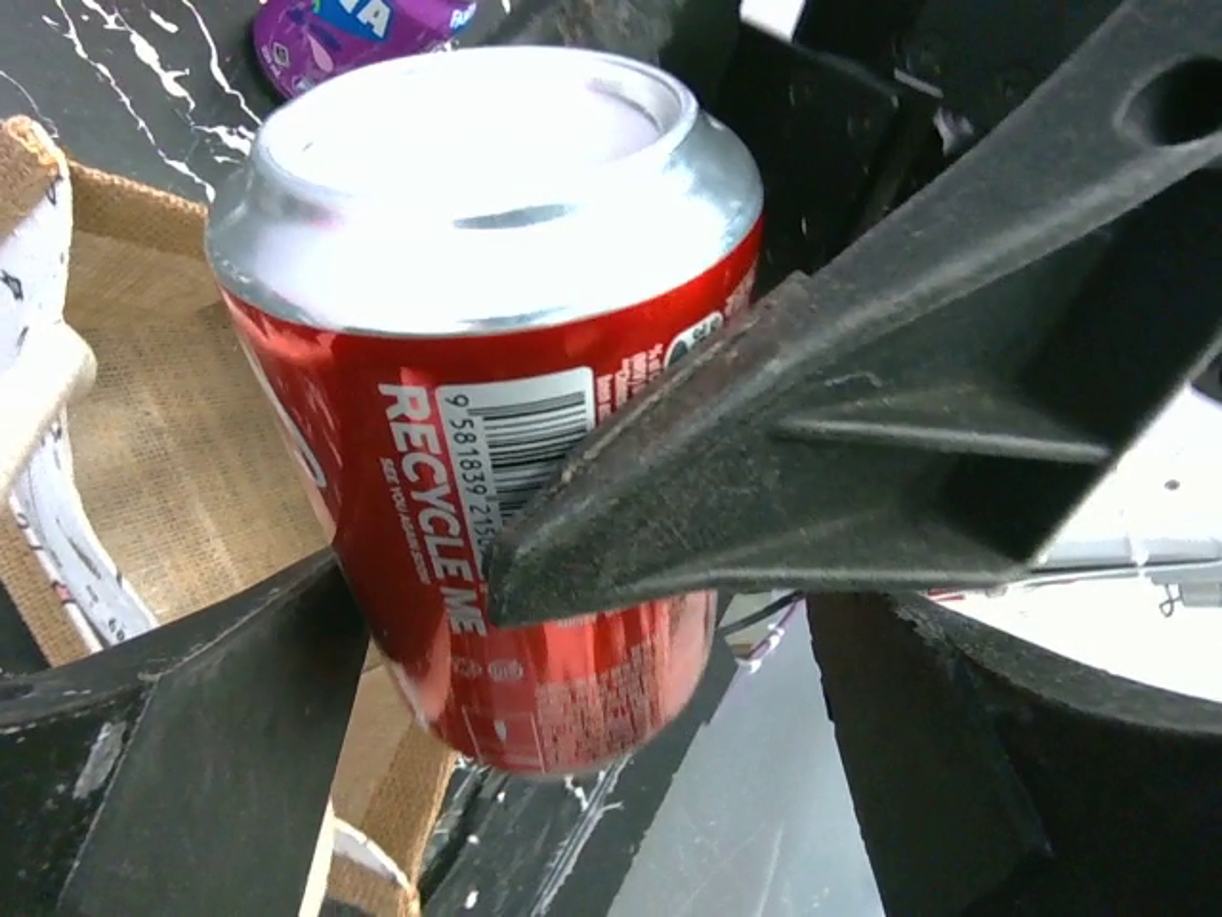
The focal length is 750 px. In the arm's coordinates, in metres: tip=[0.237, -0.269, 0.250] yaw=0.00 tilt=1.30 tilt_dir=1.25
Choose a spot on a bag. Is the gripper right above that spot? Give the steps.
Bag: at (155, 514)
Where the gripper would land: (588, 559)
Error right in the picture ≈ -0.009 m
Error up in the picture ≈ 0.039 m
Picture right, in the arm's axes = (cos(yaw), sin(yaw)) = (cos(0.00), sin(0.00)) = (1.000, 0.000)
Picture up, in the arm's axes = (-sin(yaw), cos(yaw)) = (0.000, 1.000)
Move = error right × picture right + error up × picture up = -0.009 × (1.000, 0.000) + 0.039 × (0.000, 1.000) = (-0.009, 0.039) m
New position = tip + move = (0.237, -0.269) + (-0.009, 0.039) = (0.228, -0.230) m
Distance to move = √((-0.009)² + 0.039²) = 0.040 m
Lined up (within 0.02 m)? 0.040 ≥ 0.02, so no
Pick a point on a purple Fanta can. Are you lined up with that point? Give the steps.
Purple Fanta can: at (308, 39)
Where the gripper would land: (588, 559)
Error right in the picture ≈ 0.006 m (measured parallel to the ground, though from here the point appears left of the landing spot)
Error up in the picture ≈ 0.260 m
Picture right, in the arm's axes = (cos(yaw), sin(yaw)) = (cos(0.00), sin(0.00)) = (1.000, 0.000)
Picture up, in the arm's axes = (-sin(yaw), cos(yaw)) = (0.000, 1.000)
Move = error right × picture right + error up × picture up = 0.006 × (1.000, 0.000) + 0.260 × (0.000, 1.000) = (0.006, 0.260) m
New position = tip + move = (0.237, -0.269) + (0.006, 0.260) = (0.243, -0.009) m
Distance to move = √(0.006² + 0.260²) = 0.260 m
Lined up (within 0.02 m)? 0.260 ≥ 0.02, so no
